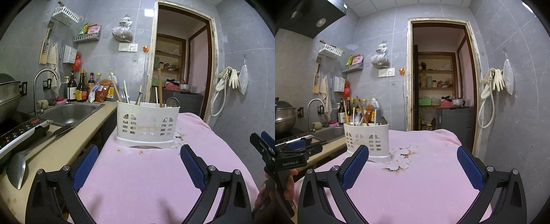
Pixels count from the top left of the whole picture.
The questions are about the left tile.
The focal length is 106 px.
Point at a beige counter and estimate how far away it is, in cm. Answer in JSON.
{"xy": [56, 146], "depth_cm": 22.8}
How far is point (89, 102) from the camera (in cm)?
72.2
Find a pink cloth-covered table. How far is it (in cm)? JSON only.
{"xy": [154, 175], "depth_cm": 20.1}
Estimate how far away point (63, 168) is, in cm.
6.2
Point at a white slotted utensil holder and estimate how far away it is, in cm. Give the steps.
Position in the image: (147, 127)
Edges: (117, 121), (176, 123)
Size in pixels = sqrt((176 - 117)^2 + (123 - 121)^2) = 59 px
Physical size: about 17.3 cm
Depth = focal length * physical size / size in pixels = 106 * 17.3 / 59 = 31.1 cm
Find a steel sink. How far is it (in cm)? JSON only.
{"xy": [72, 111], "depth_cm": 69.1}
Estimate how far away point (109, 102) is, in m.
0.83
